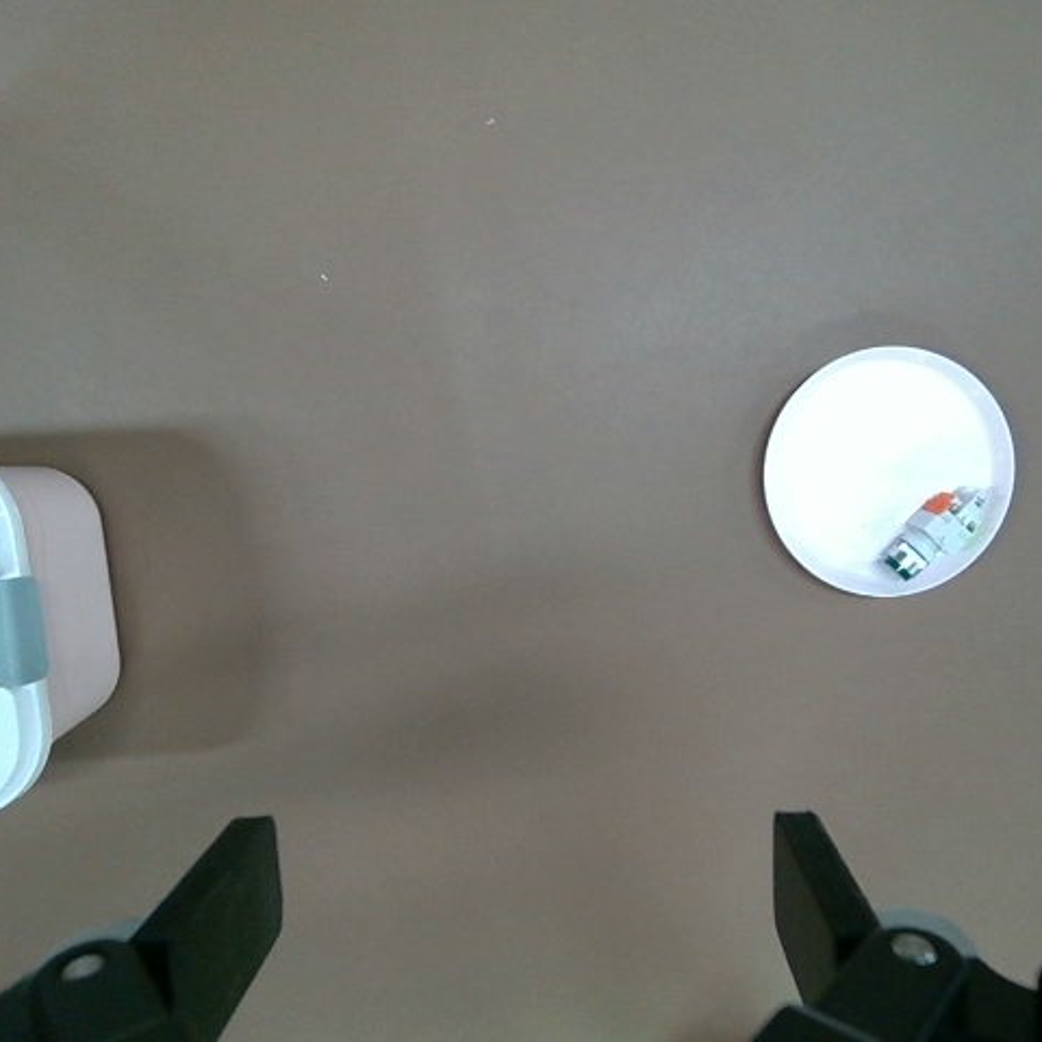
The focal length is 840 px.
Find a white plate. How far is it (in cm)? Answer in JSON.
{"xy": [888, 428], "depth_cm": 62.5}
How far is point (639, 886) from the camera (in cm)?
67.7
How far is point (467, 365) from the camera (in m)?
0.63
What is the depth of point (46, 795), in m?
0.68
